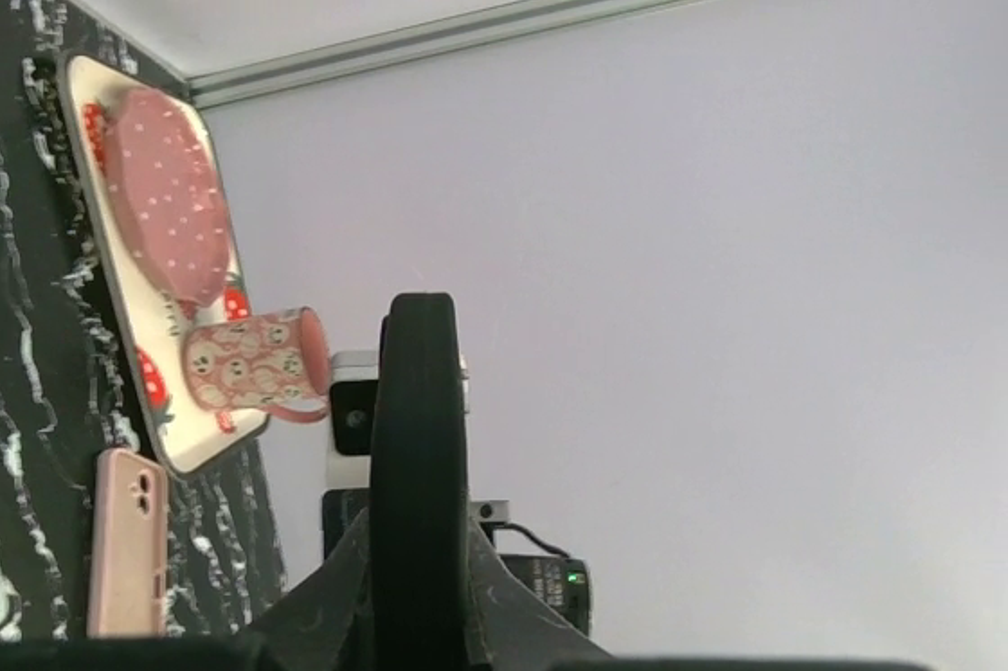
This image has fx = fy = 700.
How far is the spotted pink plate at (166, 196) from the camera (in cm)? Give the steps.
Physical size: about 19.5 cm
Edge pixels: (135, 87), (197, 307)
Apparent size = sqrt((197 - 135)^2 + (307 - 87)^2) = 229 px
Depth = focal length * physical size / apparent size = 700 * 19.5 / 229 = 59.6 cm
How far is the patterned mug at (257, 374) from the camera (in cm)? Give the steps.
Physical size: about 9.0 cm
Edge pixels: (250, 317), (263, 411)
Apparent size = sqrt((263 - 250)^2 + (411 - 317)^2) = 95 px
Depth = focal length * physical size / apparent size = 700 * 9.0 / 95 = 66.3 cm
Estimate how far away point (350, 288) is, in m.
0.85
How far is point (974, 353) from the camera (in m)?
0.76
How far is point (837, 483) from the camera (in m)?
0.80
